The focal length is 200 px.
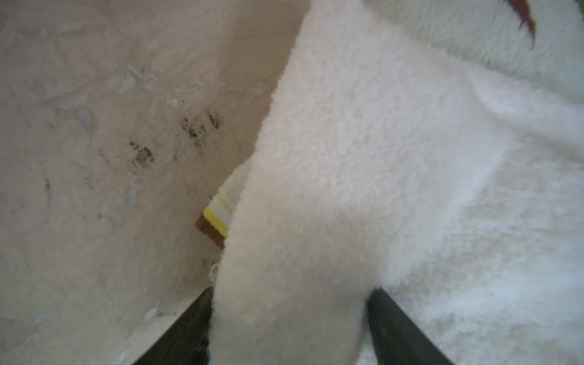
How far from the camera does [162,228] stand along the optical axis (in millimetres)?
97

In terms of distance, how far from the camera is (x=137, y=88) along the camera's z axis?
0.093m

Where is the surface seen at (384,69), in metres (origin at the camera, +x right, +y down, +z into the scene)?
(0.033, -0.037, 0.072)

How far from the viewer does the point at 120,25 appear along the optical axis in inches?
3.58

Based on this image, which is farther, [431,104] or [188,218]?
[188,218]

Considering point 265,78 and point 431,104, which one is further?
point 265,78

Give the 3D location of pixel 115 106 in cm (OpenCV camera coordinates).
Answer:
(-7.9, -3.2, 9.2)

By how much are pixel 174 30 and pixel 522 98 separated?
6.31 inches

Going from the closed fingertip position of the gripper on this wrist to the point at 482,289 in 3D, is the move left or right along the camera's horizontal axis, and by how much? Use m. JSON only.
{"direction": "right", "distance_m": 0.079}

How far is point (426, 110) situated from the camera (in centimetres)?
7.6

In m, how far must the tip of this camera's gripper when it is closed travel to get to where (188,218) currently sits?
0.061

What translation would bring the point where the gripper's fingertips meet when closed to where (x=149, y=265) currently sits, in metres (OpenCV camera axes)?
(-0.068, -0.014, 0.002)

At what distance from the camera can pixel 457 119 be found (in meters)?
0.080

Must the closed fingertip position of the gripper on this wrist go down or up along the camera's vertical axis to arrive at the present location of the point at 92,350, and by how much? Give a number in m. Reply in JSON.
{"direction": "down", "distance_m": 0.021}

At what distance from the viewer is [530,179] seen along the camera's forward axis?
8.7cm

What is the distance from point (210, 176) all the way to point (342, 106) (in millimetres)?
69

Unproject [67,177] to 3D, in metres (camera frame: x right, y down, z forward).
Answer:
(-0.097, -0.002, 0.089)

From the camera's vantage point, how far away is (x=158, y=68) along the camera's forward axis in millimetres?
95

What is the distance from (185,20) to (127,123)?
0.052 m

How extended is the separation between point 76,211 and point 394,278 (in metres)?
0.141

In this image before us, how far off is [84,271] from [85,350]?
3.4cm

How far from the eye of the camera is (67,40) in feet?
0.285

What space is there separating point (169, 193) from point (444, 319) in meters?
0.135

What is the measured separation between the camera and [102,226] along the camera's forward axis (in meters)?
0.092
